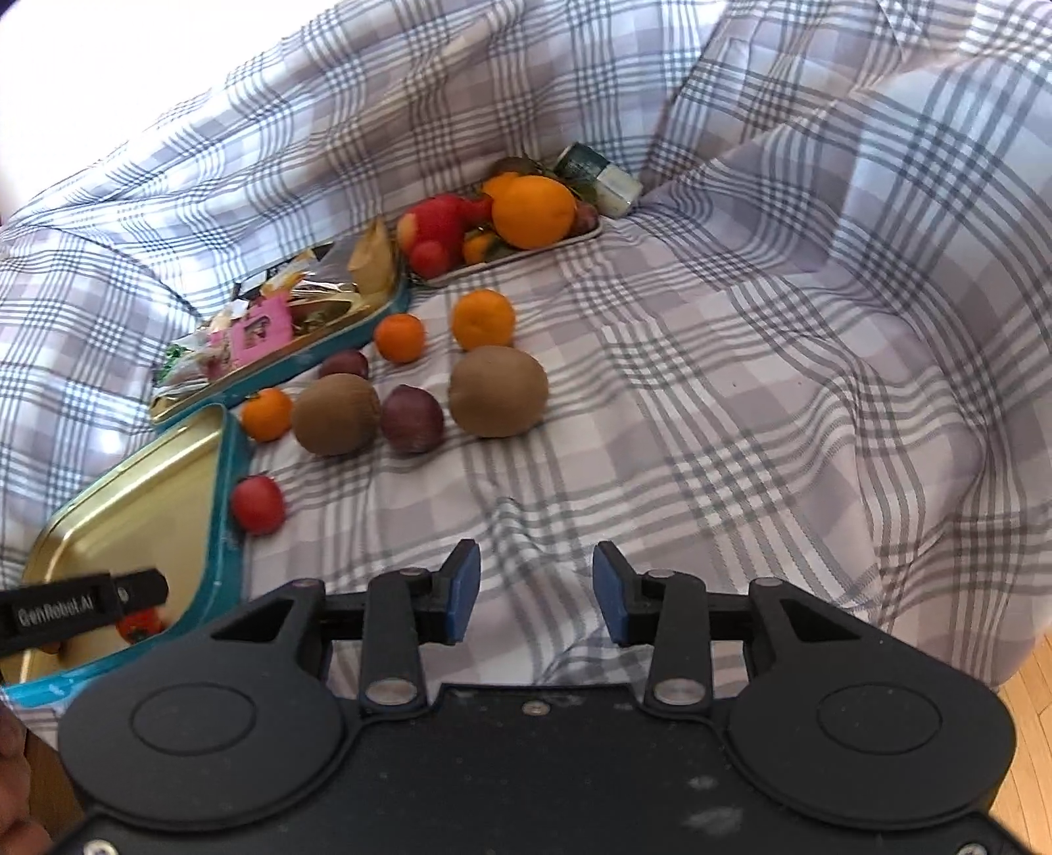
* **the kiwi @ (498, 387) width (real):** 5.3 centimetres
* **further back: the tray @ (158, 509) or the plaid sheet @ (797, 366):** the tray
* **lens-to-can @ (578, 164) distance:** 46.9 centimetres
